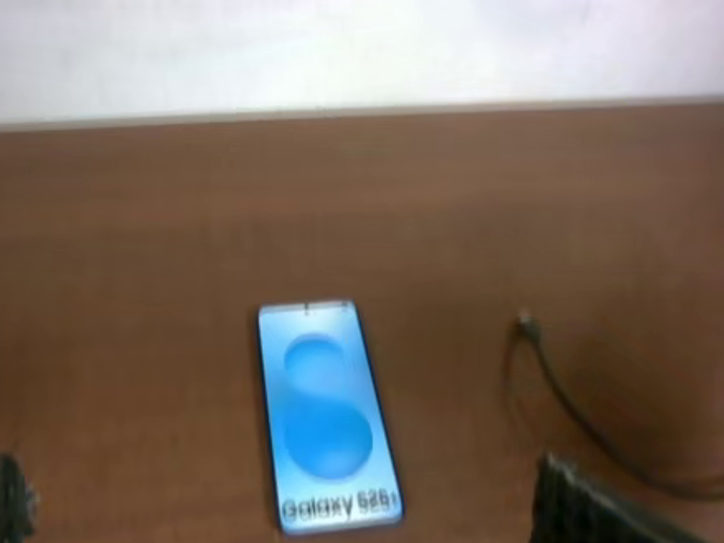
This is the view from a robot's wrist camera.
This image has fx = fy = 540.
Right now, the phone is 24.7 cm from the gripper tips.
